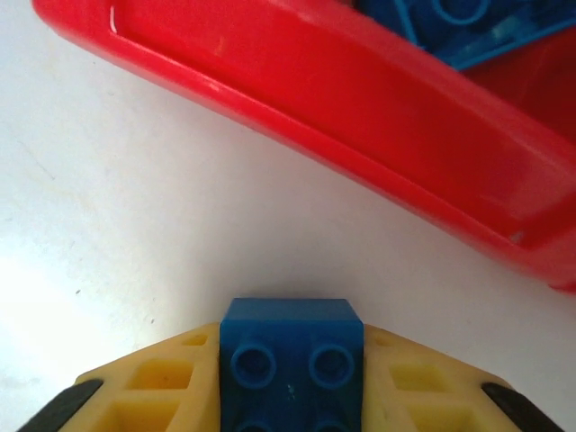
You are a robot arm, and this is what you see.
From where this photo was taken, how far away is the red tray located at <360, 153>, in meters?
Estimated at 0.067 m.
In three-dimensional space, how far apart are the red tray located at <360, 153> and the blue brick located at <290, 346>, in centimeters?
The distance is about 4.3 cm.
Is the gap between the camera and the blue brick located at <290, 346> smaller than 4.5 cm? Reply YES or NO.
NO
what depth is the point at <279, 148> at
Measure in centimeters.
I'd say 9.9 cm.
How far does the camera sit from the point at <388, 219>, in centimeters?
10.4 cm, roughly.
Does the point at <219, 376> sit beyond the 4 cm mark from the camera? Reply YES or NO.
YES
